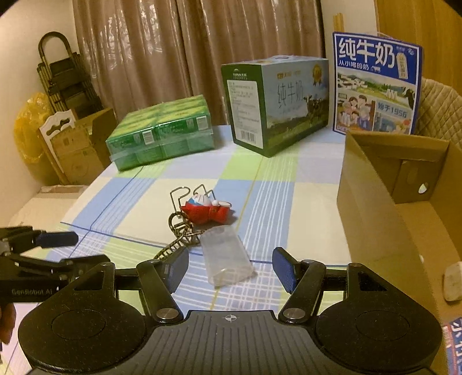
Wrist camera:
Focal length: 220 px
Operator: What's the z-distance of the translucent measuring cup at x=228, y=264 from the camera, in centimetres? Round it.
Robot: 27 centimetres from the camera.
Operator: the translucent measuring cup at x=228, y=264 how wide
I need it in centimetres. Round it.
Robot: Probably around 6 centimetres.
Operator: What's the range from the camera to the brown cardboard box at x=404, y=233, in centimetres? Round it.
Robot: I'd say 12 centimetres.
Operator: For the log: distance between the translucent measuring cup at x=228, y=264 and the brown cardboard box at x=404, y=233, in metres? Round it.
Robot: approx 0.21 metres
